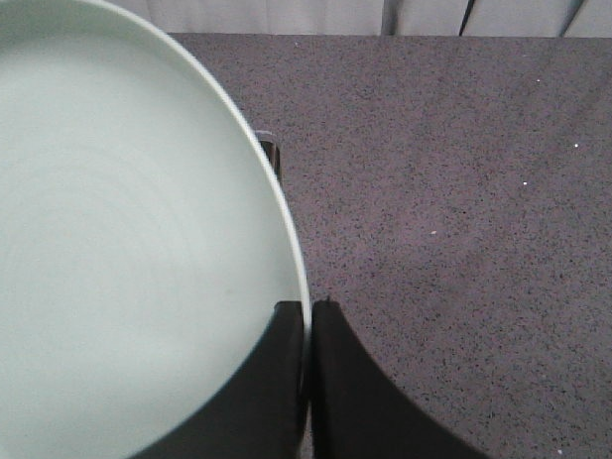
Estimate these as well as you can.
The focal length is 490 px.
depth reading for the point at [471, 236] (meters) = 0.46
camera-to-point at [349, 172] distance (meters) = 0.50
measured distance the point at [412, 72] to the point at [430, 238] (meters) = 0.24
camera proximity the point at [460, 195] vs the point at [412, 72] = point at [460, 195]
